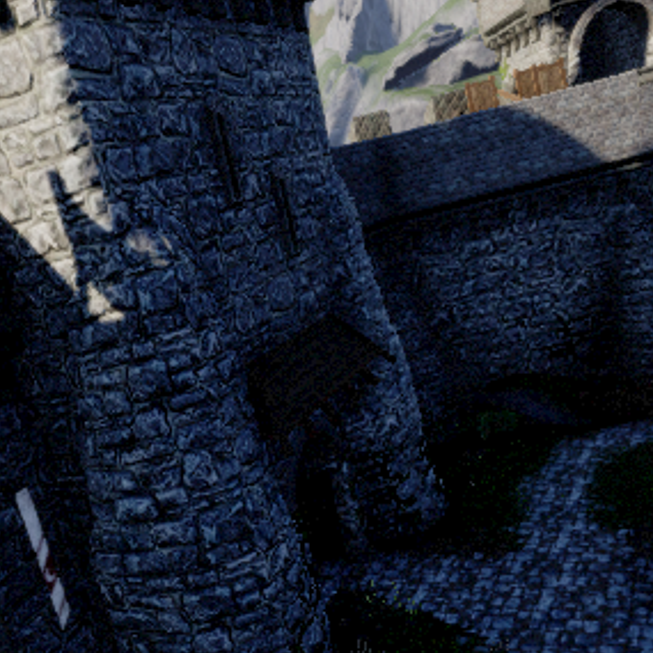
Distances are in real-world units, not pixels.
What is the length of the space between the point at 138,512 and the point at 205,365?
284 cm

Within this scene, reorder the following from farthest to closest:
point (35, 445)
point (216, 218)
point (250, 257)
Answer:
point (250, 257) → point (216, 218) → point (35, 445)

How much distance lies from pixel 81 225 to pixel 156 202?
141cm

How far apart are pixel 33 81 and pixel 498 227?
62.0ft

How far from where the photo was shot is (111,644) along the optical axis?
14609 millimetres

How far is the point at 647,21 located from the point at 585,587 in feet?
77.2

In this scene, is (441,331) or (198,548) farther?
(441,331)

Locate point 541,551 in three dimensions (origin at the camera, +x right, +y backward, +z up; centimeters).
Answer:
(512, -1802, -554)

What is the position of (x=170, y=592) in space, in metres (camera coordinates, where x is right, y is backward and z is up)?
(-2.81, -12.40, -4.82)

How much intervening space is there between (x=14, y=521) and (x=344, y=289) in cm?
1036

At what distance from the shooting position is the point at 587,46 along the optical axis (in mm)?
35337

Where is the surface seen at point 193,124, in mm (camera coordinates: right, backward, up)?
(-2604, -14457, 3680)

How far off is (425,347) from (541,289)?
4759 millimetres

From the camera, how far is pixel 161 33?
13.9 m

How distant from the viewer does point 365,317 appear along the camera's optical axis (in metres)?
20.0

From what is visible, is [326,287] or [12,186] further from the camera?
[326,287]

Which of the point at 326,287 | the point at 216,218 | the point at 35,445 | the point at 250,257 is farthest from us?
the point at 326,287

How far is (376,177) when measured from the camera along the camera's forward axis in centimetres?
2573

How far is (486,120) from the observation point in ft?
86.7

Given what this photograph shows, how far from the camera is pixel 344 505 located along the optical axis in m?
19.1

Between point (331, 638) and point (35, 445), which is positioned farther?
point (331, 638)

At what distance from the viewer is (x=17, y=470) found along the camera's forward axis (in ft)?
43.1

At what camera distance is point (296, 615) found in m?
13.4
